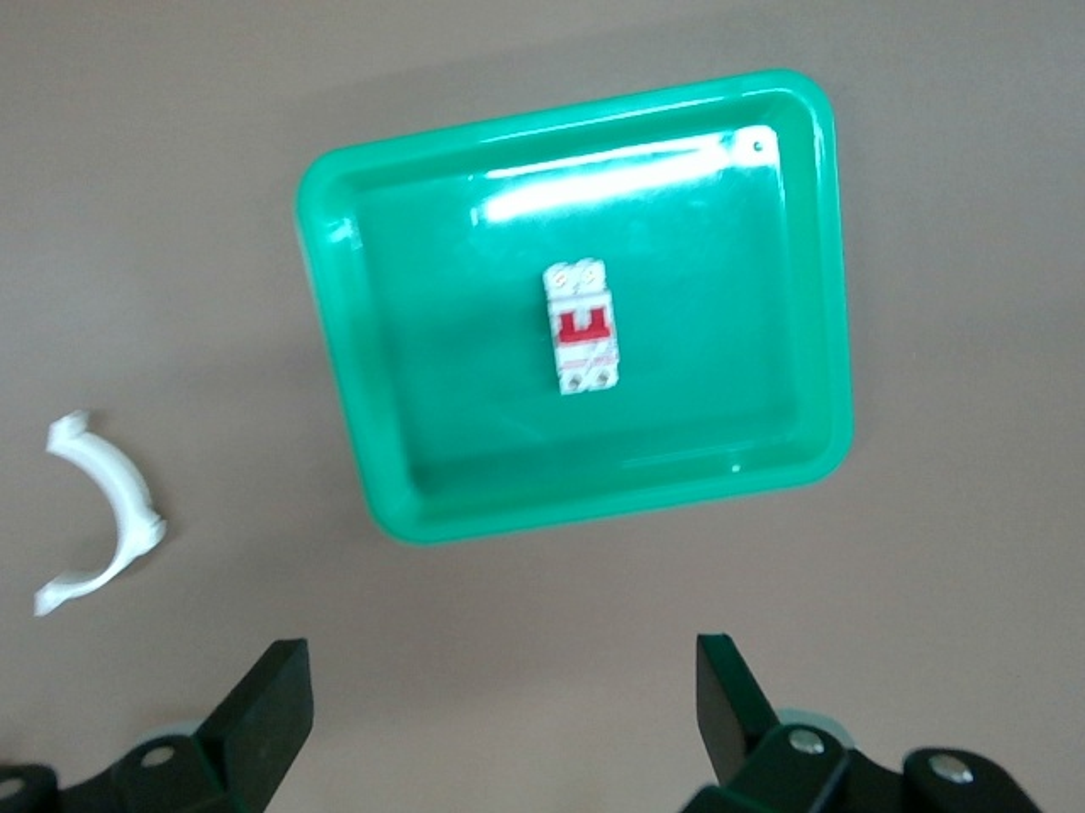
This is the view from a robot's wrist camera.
[request] Which way does the white curved clip travel if it's shoved outward, away from the photo's middle, left or right?
[reply] left
[request] If something struck the white curved clip on its left as seen in the photo, would the white curved clip move toward the middle or the edge of the frame?
[reply] the middle
